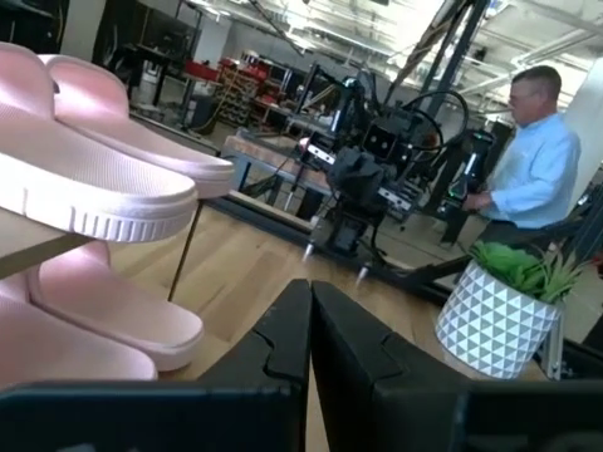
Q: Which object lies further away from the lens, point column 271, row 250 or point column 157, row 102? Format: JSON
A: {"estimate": "point column 157, row 102"}
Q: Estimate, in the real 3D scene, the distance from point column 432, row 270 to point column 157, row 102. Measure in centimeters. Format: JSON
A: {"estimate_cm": 449.8}
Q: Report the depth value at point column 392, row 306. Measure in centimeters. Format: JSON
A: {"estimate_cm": 66.5}
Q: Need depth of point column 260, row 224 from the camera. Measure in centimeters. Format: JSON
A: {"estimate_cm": 77.3}
